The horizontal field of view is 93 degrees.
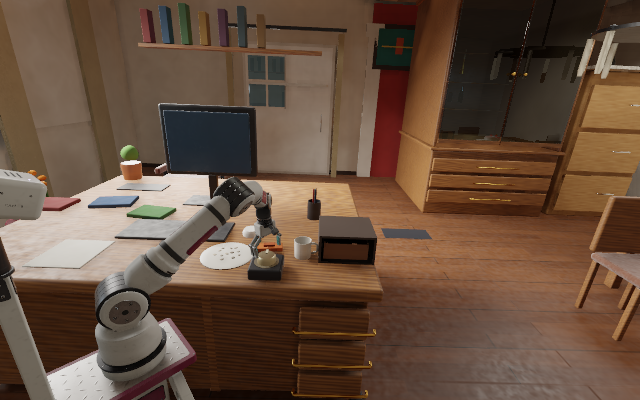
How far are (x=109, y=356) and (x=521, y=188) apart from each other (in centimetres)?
472.1

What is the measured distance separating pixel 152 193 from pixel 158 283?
5.885 ft

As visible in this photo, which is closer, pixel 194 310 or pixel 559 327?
pixel 194 310

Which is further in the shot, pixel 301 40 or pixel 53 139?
pixel 301 40

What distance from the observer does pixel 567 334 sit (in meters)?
2.191

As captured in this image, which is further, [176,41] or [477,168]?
[176,41]

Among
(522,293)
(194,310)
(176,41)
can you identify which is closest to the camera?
(194,310)

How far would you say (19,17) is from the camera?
3407 mm

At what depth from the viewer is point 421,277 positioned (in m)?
2.791

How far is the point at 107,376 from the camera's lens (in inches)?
31.10

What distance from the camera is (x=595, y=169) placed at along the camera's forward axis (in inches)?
162.33

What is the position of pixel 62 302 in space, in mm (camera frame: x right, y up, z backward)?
(-1179, -469, -1386)

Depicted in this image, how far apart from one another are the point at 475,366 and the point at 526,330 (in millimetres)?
624

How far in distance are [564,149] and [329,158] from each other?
11.769 feet

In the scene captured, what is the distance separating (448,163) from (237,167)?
296.6 cm

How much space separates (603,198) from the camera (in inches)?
168.09

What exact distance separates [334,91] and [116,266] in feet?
15.887

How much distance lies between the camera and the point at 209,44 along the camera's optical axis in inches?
115.93

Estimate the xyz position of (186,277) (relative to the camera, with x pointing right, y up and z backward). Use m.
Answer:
(-0.595, -0.345, -1.349)

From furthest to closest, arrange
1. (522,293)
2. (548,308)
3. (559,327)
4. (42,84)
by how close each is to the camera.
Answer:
(42,84) > (522,293) > (548,308) > (559,327)

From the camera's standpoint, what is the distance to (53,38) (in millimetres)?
3851

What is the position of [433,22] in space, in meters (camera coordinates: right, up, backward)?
(1.535, 2.400, -4.095)

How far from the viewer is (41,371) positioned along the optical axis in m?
0.634
